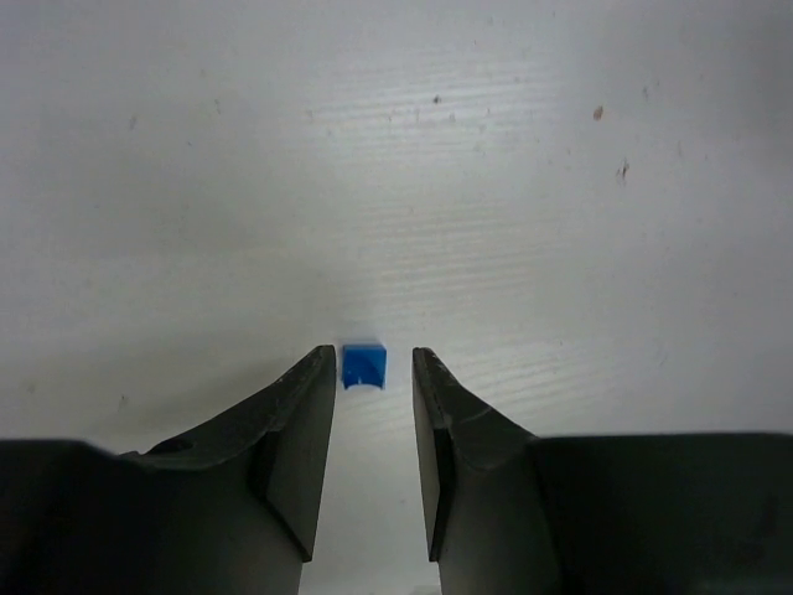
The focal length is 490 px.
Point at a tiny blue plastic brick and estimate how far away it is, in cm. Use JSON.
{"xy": [362, 367], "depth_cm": 18.9}
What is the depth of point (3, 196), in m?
0.16
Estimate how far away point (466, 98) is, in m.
0.19
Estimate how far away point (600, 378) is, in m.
0.22
